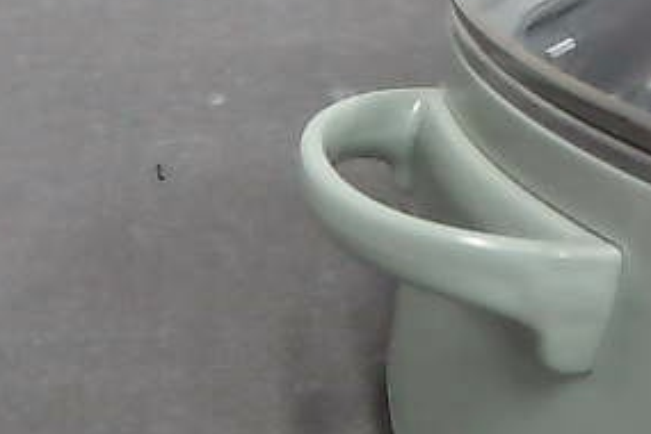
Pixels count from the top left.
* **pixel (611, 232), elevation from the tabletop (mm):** 129
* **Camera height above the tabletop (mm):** 213
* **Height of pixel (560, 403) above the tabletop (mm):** 91
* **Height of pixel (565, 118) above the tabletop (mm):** 142
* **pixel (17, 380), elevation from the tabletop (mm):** 0
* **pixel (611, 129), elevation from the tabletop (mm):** 144
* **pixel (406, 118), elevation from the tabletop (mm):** 122
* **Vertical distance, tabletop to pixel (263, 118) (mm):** 0
